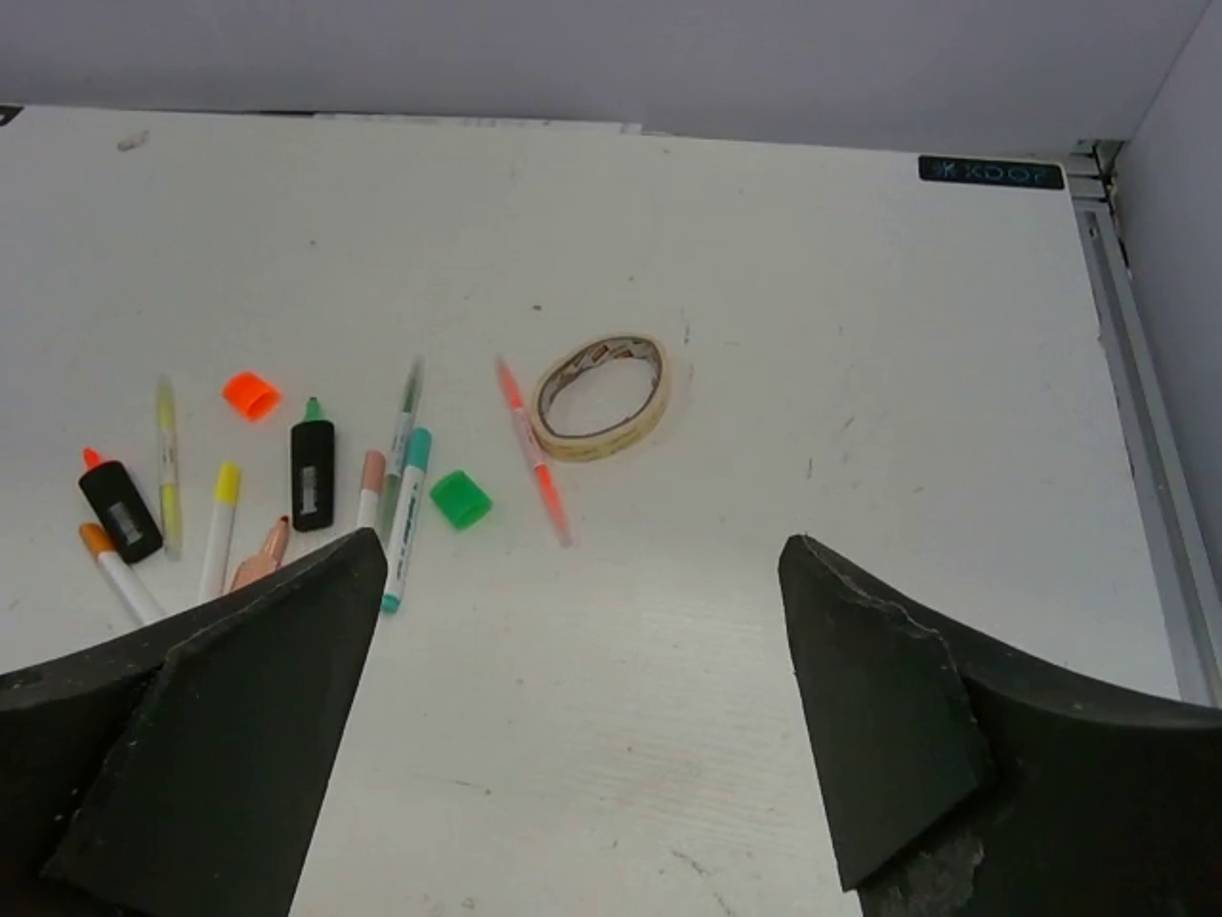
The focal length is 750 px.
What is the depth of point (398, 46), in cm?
66.5
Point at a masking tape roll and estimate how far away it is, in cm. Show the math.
Pixel: (583, 447)
Edge pixels: (534, 431), (669, 363)
Size in the image = √((669 - 534)² + (431 - 363)²) = 151 px
Actual size ≈ 9.9 cm
Distance from the camera = focal length · actual size / size in the image = 750 · 9.9 / 151 = 49.2 cm
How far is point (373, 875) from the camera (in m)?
0.349
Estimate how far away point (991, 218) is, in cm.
56.6
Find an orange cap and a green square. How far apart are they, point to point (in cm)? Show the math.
Orange cap: at (252, 396), depth ≈ 50.3 cm
Green square: at (464, 505), depth ≈ 44.4 cm
Offset in the image plane ≈ 17.1 cm
Depth offset = 50.3 - 44.4 = 5.9 cm
Straight-line distance = √(offset in the image plane² + depth offset²) = √(17.1² + 5.9²) = 18.1 cm
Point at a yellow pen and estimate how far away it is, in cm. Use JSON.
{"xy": [167, 440], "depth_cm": 49.8}
